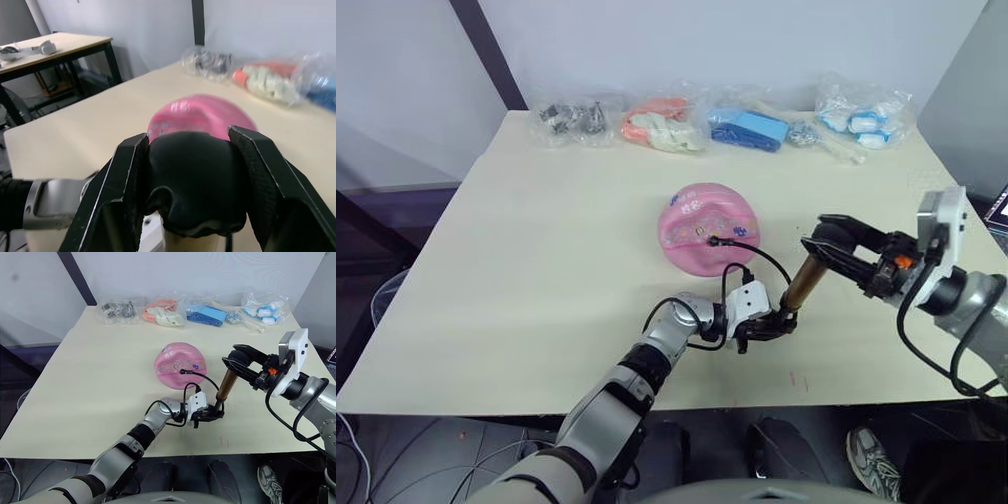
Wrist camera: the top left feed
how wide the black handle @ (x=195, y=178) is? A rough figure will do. About 3 cm.
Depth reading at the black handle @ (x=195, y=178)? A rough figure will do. About 7 cm.
